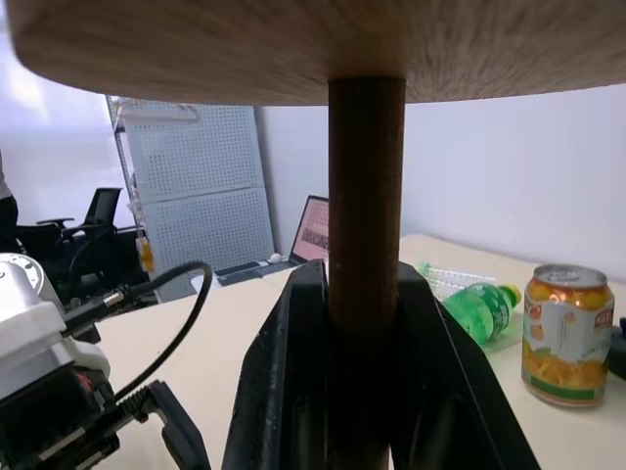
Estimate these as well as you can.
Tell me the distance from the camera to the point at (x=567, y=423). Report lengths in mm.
307
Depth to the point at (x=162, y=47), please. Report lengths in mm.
49
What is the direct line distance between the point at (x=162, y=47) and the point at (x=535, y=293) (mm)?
349
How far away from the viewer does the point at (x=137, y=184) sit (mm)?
1207
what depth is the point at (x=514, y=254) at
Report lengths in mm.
652
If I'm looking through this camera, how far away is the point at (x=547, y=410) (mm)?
322
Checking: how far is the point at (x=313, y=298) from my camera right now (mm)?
70
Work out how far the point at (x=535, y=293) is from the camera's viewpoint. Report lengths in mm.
319
